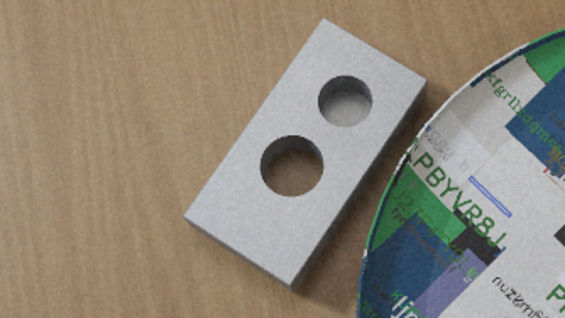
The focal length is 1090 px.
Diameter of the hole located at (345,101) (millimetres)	23
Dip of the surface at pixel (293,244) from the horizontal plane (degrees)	0
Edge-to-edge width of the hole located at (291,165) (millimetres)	27
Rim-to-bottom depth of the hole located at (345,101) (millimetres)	19
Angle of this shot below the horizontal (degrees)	73
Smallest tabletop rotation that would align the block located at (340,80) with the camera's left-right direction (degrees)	56
